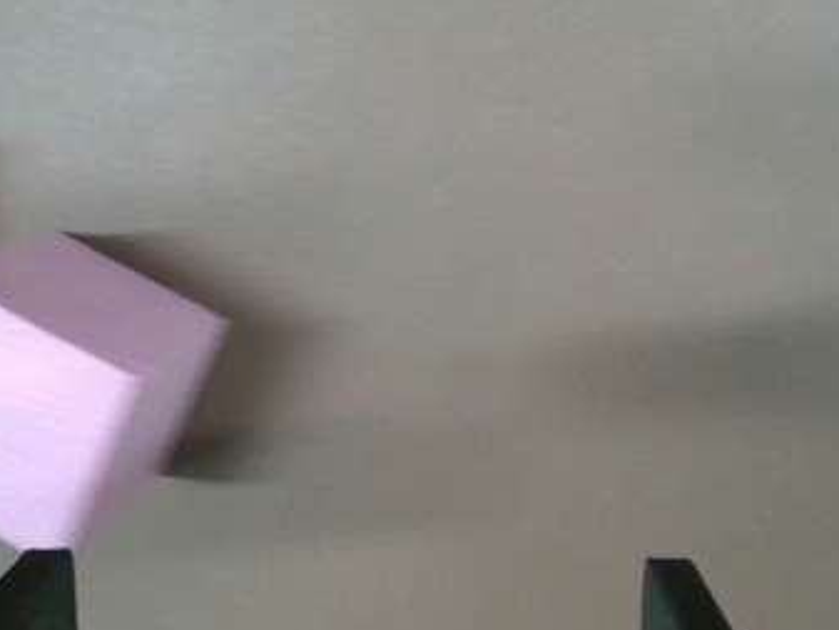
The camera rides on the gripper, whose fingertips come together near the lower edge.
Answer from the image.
Give the depth of the pink block relative to the camera. Report lengths in millimeters. A rough figure will do. Answer: Roughly 243 mm
which direction should the robot hand go, and how much, to face the pink block straight on
Report lengths in millimeters. A rough figure will do. Answer: Left: 85 mm / up: 19 mm
